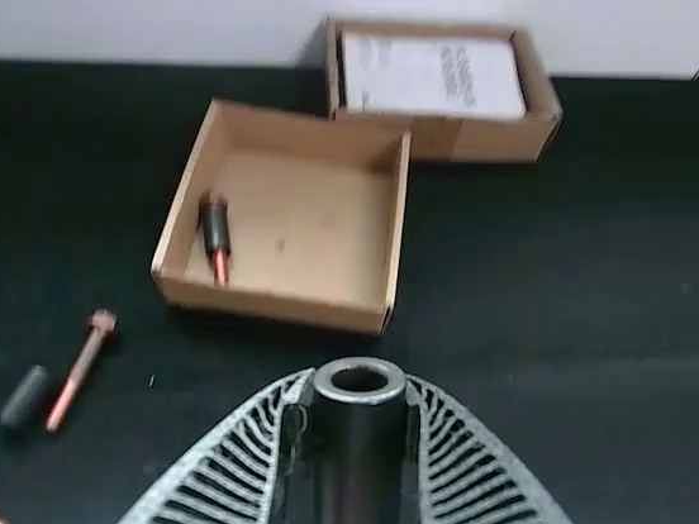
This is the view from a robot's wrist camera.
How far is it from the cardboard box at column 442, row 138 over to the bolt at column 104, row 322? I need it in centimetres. Roughly 30.0 centimetres.
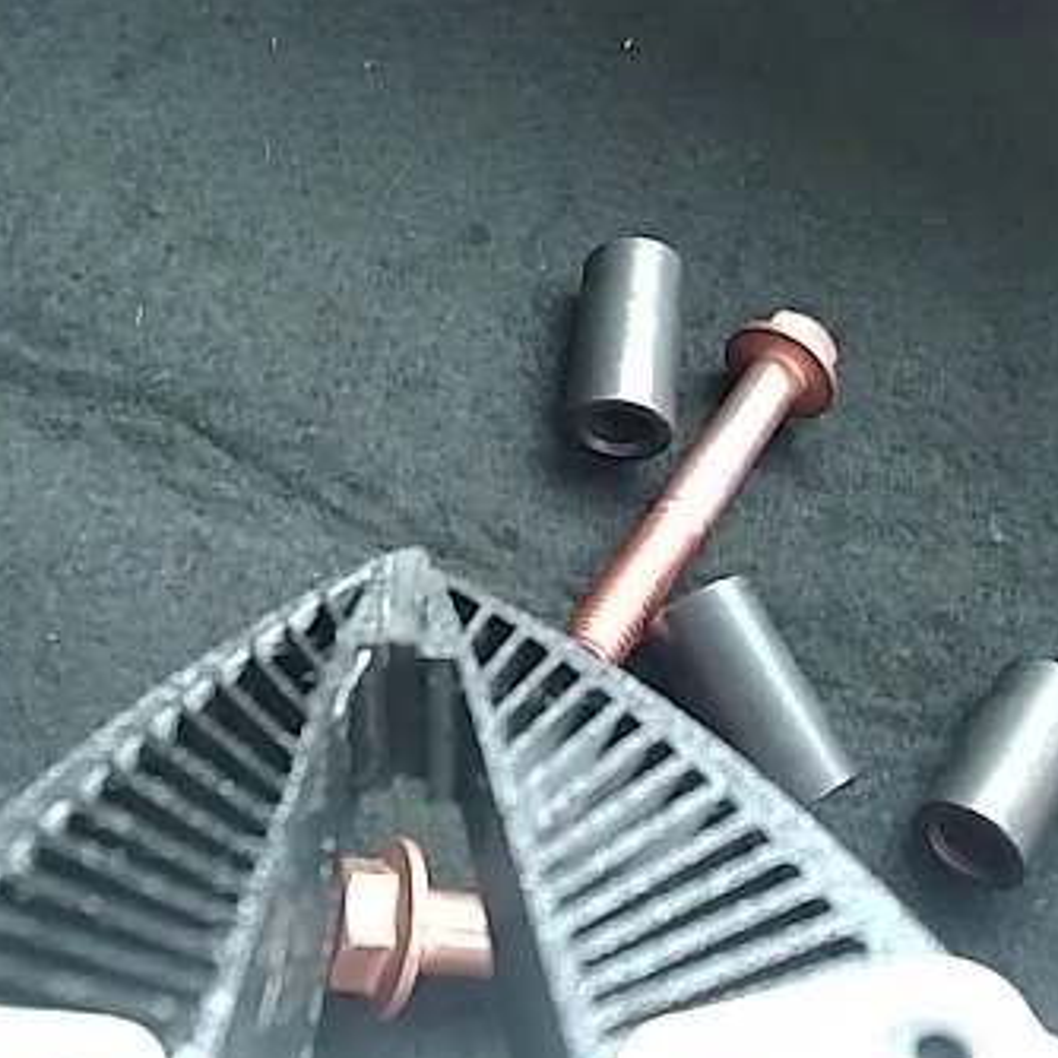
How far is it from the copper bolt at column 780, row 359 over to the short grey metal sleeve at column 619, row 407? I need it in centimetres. Roughly 3.5 centimetres.
